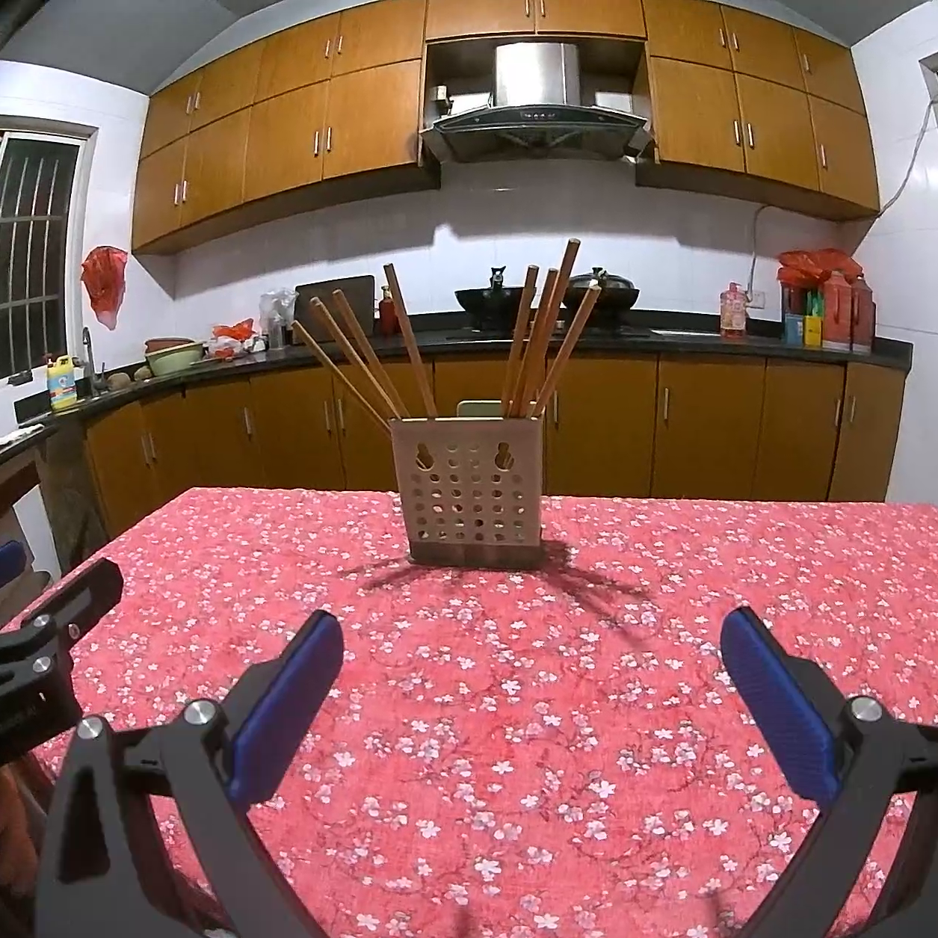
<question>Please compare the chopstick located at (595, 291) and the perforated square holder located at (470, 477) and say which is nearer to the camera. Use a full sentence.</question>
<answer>Of the perforated square holder located at (470, 477) and the chopstick located at (595, 291), the one nearer the lens is the chopstick.</answer>
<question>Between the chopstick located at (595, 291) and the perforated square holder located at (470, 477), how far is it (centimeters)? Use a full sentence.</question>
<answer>Between the perforated square holder located at (470, 477) and the chopstick located at (595, 291), the distance is 18.6 cm.</answer>
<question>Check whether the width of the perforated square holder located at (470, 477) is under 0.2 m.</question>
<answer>yes</answer>
